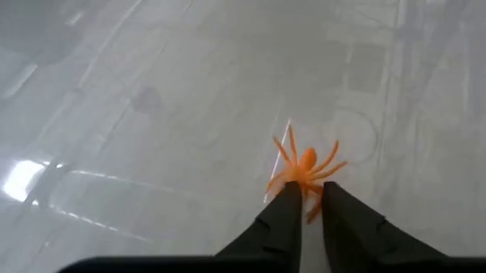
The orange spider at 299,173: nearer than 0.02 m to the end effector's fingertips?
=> yes
